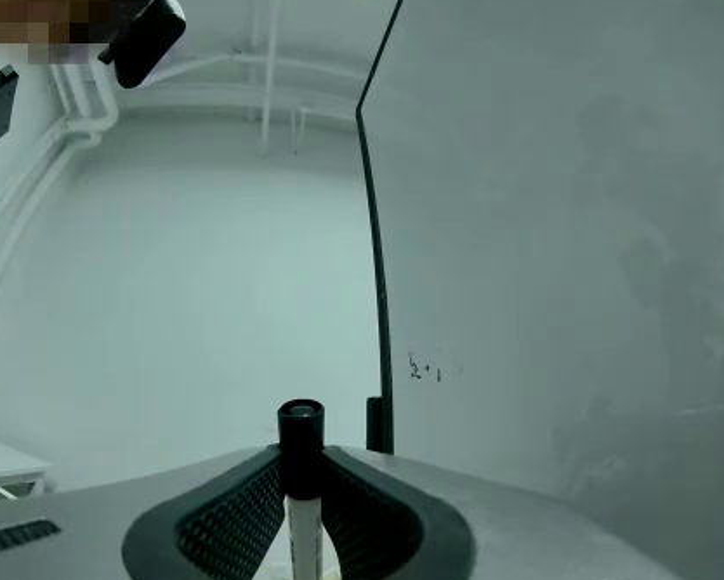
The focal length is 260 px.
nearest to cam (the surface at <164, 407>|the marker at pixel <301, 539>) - The marker at pixel <301, 539>.
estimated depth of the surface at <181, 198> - 1.57 metres.
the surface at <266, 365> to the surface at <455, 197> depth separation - 1.08 metres.
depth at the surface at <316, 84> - 2.10 metres.
